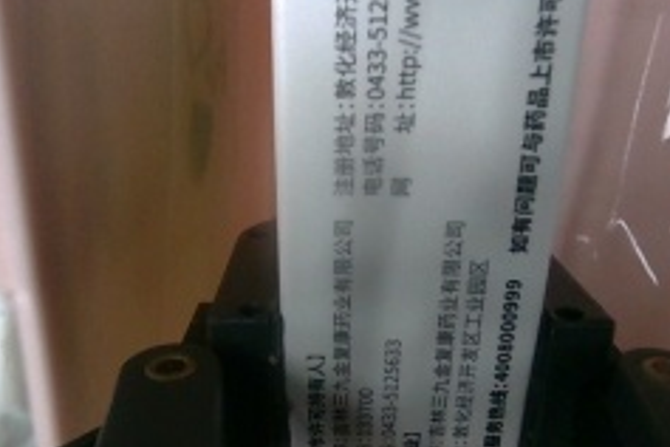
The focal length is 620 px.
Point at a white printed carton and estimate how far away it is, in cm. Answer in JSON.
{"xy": [416, 188], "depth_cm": 6.7}
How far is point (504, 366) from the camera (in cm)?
7.5
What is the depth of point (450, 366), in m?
0.07
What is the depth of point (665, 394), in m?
0.07
